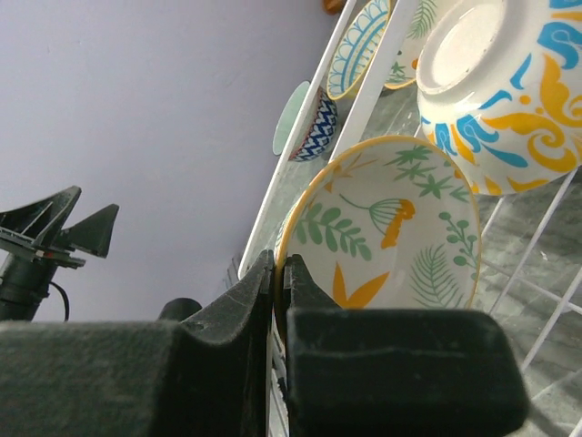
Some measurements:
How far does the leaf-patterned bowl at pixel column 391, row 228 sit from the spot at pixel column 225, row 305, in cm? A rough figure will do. 12 cm
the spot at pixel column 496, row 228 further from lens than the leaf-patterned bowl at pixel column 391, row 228 yes
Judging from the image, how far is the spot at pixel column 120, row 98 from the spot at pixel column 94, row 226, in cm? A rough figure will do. 28 cm
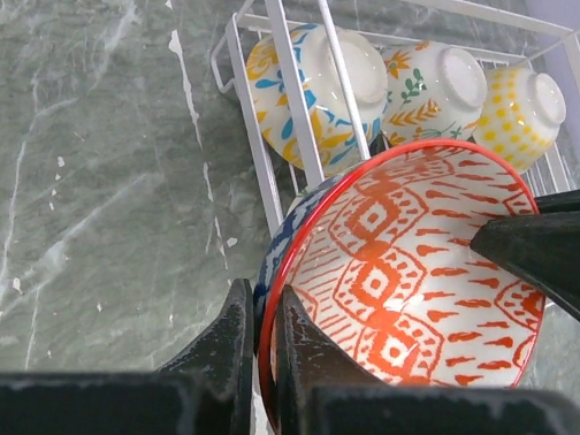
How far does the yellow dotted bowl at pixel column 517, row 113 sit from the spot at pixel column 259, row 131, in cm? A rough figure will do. 27 cm
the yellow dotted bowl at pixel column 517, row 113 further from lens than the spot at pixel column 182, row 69 yes
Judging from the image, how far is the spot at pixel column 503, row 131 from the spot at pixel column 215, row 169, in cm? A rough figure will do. 29 cm
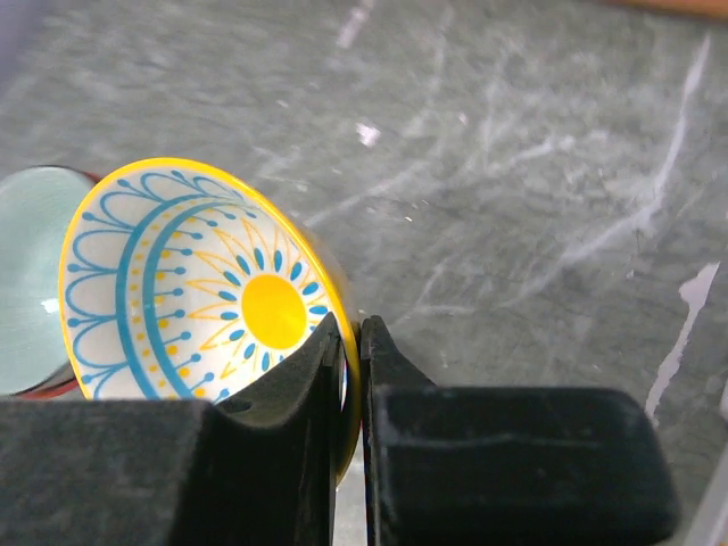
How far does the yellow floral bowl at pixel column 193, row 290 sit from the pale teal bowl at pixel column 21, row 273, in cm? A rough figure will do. 13 cm
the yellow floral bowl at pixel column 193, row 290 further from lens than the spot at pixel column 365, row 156 no
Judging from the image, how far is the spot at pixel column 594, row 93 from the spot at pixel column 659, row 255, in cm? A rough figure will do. 9 cm
